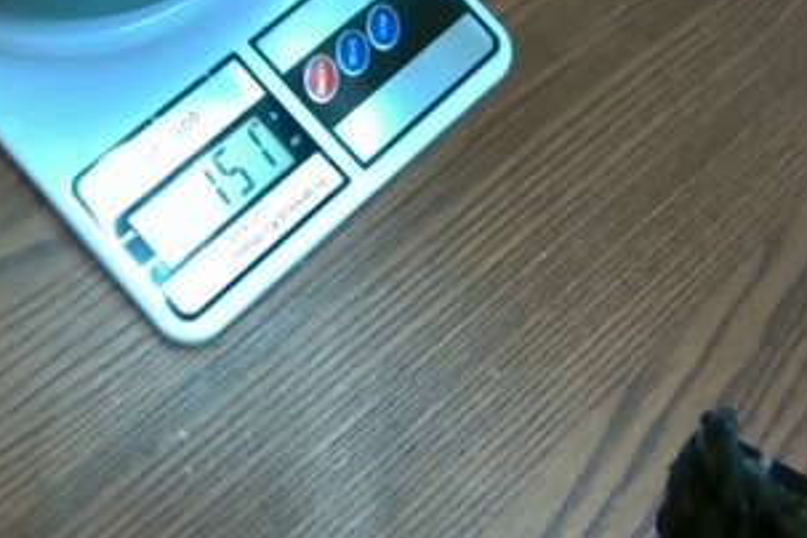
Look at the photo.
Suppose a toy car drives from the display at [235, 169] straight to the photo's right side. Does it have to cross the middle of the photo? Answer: yes
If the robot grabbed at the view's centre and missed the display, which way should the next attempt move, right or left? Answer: left
